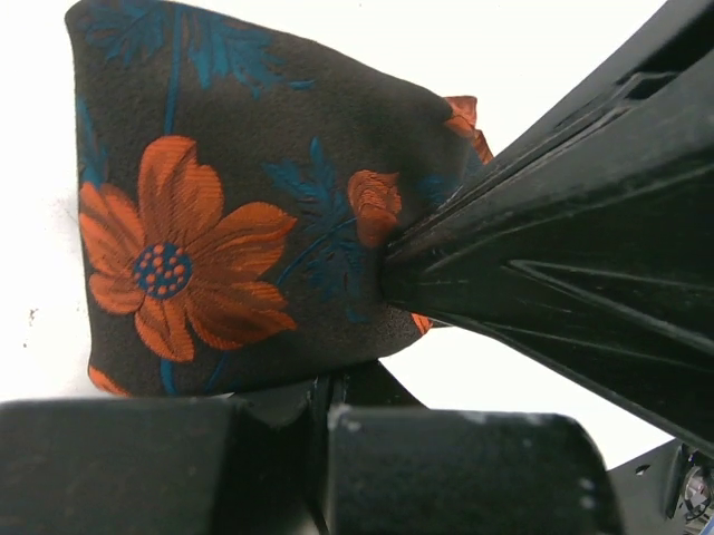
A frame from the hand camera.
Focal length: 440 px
Q: Work out how far the surface at (96, 361) is from the camera's viewpoint. Use a full sentence.
A: In camera coordinates, the surface at (96, 361) has a depth of 8.2 centimeters.
Q: how far away is the surface at (80, 168) from the camera in this shot
Use a full sentence.
A: Seen from the camera, the surface at (80, 168) lies at a depth of 7.5 centimeters.
Q: distance camera the surface at (551, 279)
Use a full sentence.
A: The estimated depth of the surface at (551, 279) from the camera is 7.5 centimeters.
Q: is the surface at (57, 515) behind the surface at (276, 65) depth-wise
A: no
Q: I'd like to know the distance between the surface at (164, 173) and the surface at (96, 361). Use a full sentence.
A: Going straight from the surface at (164, 173) to the surface at (96, 361) covers 3.9 centimeters.
Q: Can you estimate how far the surface at (551, 279) is from the surface at (80, 168)? Use a full sentence.
A: The actual distance between the surface at (80, 168) and the surface at (551, 279) is close to 8.3 centimeters.
